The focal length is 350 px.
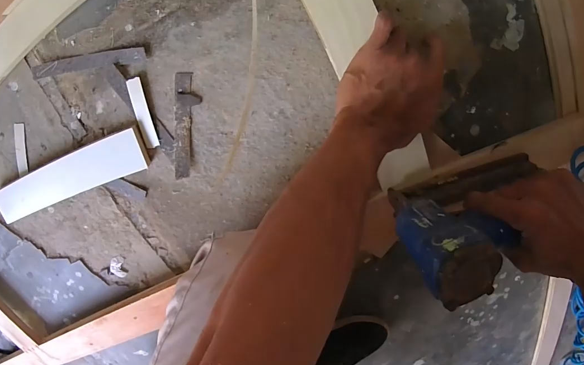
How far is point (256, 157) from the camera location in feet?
1.277

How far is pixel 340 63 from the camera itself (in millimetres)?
316

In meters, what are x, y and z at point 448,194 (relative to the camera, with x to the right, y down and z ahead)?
(0.161, 0.007, 0.332)

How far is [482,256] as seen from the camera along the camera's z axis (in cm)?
22.3

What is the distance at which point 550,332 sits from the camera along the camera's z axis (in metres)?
0.565

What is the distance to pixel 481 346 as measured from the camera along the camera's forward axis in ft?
1.899

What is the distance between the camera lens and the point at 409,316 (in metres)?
0.518

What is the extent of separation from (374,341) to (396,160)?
30.1 cm

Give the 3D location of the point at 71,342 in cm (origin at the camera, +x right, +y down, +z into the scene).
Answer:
(-37.3, 25.1, 44.8)

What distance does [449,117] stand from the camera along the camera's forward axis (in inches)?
15.17

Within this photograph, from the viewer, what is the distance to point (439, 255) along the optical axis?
0.231m

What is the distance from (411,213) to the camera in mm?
292

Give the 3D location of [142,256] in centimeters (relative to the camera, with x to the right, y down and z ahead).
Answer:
(-20.4, 9.6, 43.4)
